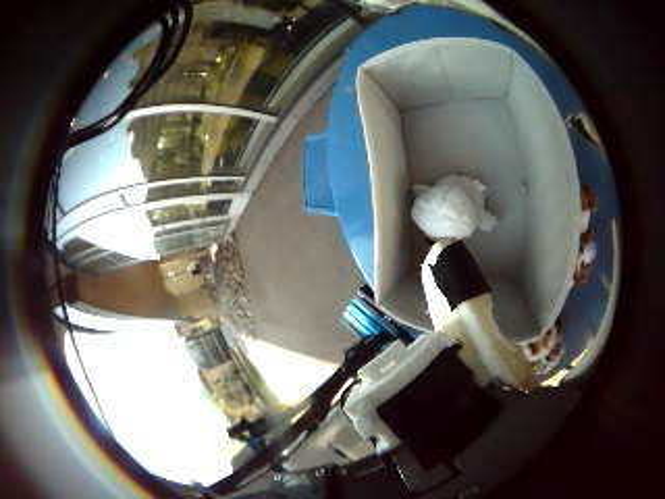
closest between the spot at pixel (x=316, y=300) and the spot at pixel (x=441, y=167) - The spot at pixel (x=441, y=167)
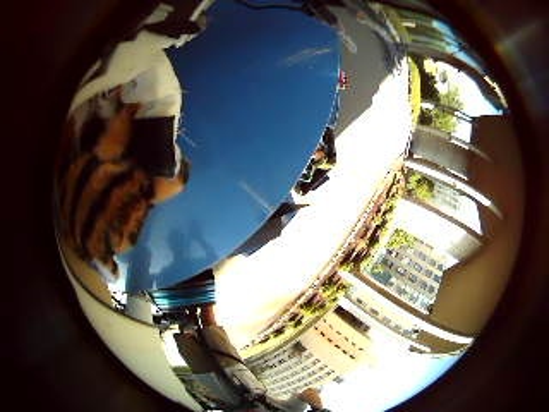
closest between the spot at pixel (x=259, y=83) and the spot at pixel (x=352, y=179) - The spot at pixel (x=259, y=83)
